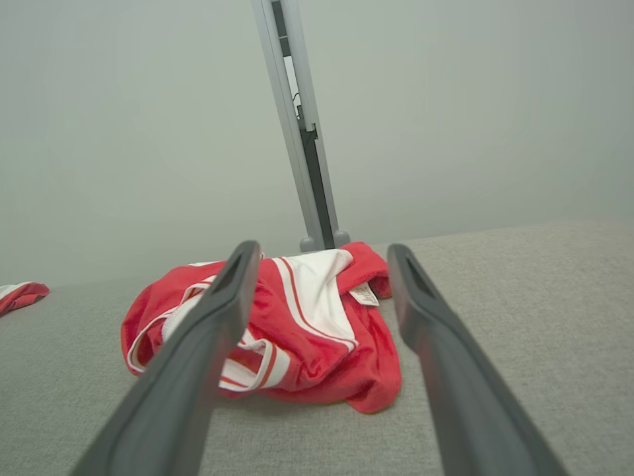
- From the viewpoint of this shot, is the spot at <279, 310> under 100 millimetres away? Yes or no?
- No.
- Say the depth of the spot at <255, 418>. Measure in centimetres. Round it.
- Around 22 centimetres.
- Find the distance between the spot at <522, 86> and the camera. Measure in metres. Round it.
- Around 0.63 metres.
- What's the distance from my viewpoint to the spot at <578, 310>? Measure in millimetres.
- Around 250 millimetres.
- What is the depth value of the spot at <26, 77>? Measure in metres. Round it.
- Around 0.72 metres.
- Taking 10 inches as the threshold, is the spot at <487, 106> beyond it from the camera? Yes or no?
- Yes.
